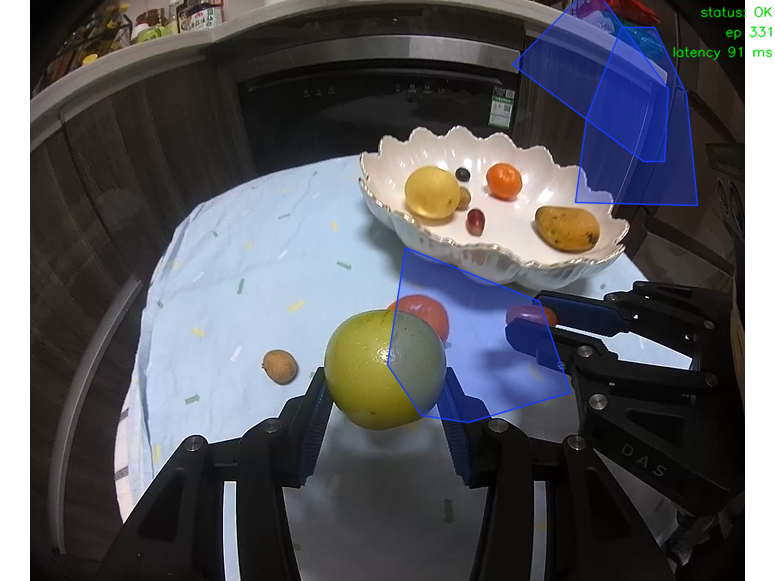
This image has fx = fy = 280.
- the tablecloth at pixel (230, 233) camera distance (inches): 11
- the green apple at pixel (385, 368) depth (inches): 3
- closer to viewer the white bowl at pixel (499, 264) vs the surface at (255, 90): white bowl at pixel (499, 264)
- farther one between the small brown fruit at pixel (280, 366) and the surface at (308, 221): surface at (308, 221)
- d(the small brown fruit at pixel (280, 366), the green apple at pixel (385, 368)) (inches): 4
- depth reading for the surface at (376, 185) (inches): 10
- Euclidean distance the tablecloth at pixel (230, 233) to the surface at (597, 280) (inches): 16
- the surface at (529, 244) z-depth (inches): 10
